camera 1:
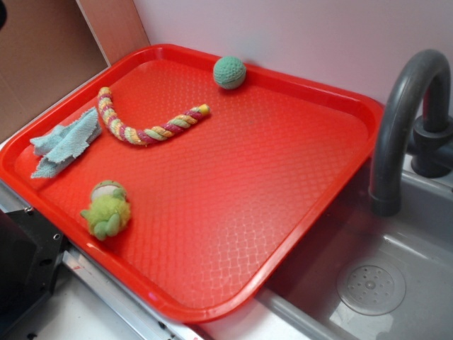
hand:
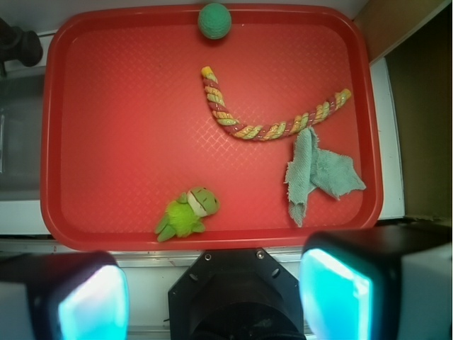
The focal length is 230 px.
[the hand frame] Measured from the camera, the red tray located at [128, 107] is 12.2 inches away.
